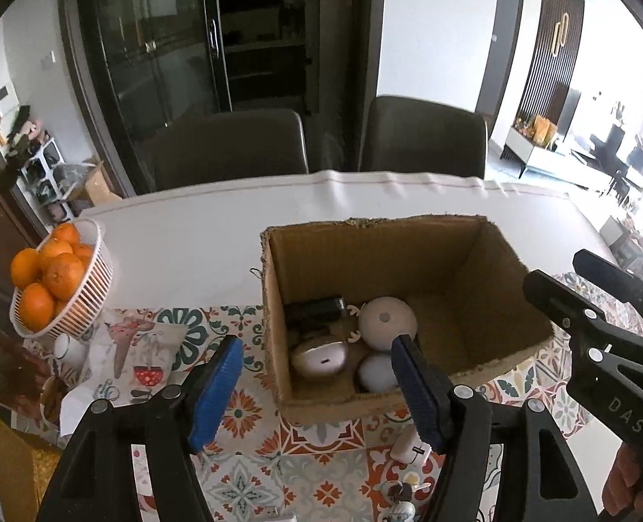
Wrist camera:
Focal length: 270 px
What's the camera's distance to the open cardboard box at [496, 275]? approx. 9.6in
Tell me: the patterned tile-print mat at [250, 463] or the white worktop at [188, 231], which is nearer the camera? the patterned tile-print mat
Which of point [318, 153] or point [304, 203] is the shorter distance from the camera? point [304, 203]
Estimate how far from the lens point [432, 405] is. approx. 2.7in
